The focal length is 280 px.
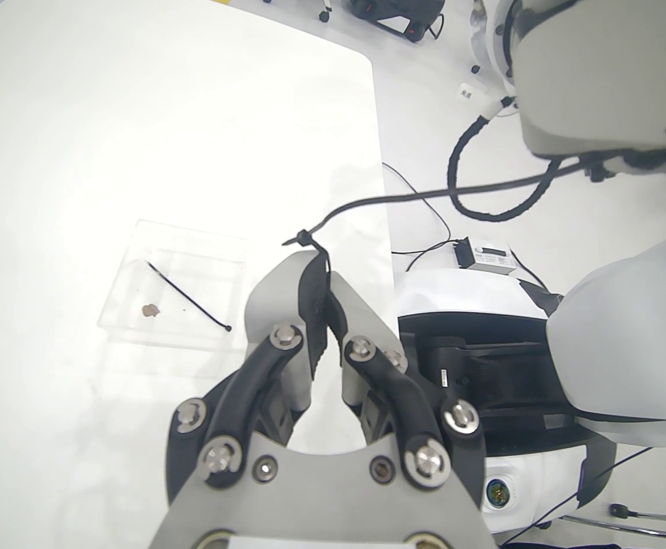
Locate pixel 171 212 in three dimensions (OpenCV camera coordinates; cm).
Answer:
(-16.8, -6.5, 28.1)

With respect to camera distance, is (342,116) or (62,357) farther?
(342,116)

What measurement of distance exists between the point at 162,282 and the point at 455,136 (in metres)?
1.961

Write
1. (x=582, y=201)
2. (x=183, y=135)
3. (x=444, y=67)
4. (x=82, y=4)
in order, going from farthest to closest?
1. (x=444, y=67)
2. (x=582, y=201)
3. (x=82, y=4)
4. (x=183, y=135)

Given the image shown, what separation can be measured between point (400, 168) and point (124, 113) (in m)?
1.355

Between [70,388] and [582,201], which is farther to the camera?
[582,201]

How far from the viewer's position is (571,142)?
6.5cm

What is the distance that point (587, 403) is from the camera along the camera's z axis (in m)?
0.363

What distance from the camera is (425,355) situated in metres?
0.718

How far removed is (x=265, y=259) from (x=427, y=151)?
159.7 centimetres

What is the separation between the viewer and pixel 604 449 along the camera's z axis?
0.641 m

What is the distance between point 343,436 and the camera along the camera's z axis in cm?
24.6

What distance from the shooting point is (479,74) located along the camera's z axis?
223.8 centimetres

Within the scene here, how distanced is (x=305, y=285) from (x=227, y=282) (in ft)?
0.610

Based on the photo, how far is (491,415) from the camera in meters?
0.653

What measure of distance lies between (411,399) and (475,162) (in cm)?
197.9

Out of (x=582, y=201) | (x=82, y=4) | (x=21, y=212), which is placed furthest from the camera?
(x=582, y=201)

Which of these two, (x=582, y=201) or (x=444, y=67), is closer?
(x=582, y=201)

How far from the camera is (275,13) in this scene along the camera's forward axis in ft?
5.639

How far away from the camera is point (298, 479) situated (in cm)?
5.8

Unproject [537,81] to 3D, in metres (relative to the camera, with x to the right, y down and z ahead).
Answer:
(0.054, -0.051, 0.071)

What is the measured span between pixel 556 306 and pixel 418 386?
935mm

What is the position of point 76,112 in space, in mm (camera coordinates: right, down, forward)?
(-291, -184, 288)
